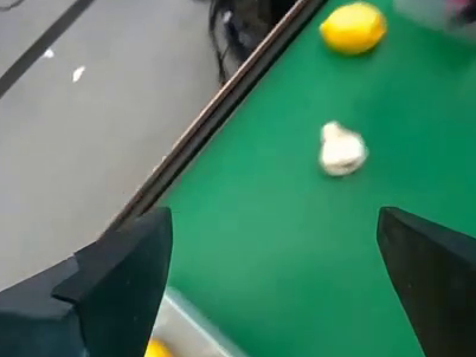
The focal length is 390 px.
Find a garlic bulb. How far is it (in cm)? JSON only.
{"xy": [345, 149], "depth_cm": 38.9}
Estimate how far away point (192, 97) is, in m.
1.38
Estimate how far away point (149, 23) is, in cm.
150.3
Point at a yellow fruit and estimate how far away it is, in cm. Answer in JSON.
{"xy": [352, 30], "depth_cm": 43.5}
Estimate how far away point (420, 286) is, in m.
0.09
